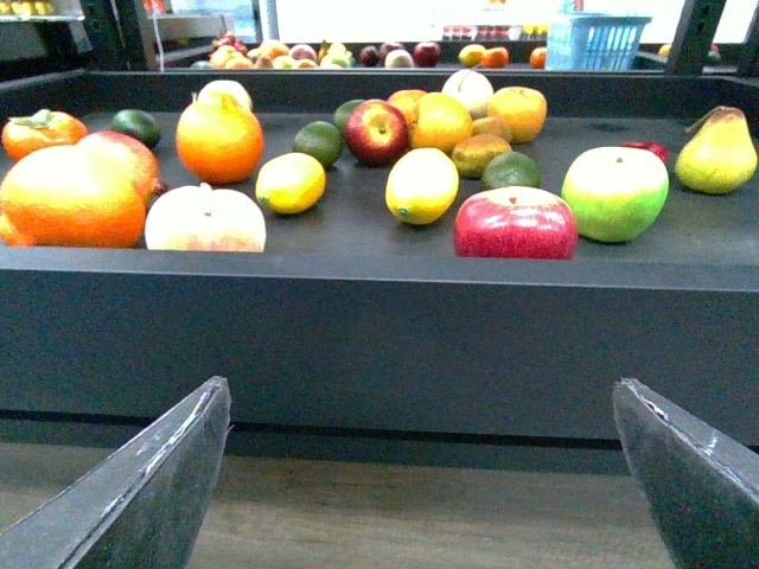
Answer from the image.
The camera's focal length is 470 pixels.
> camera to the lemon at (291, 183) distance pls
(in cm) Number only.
45
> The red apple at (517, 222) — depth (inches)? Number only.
12
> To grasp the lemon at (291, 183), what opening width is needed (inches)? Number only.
3
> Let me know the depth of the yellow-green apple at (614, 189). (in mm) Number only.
370
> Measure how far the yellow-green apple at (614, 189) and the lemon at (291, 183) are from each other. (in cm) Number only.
28
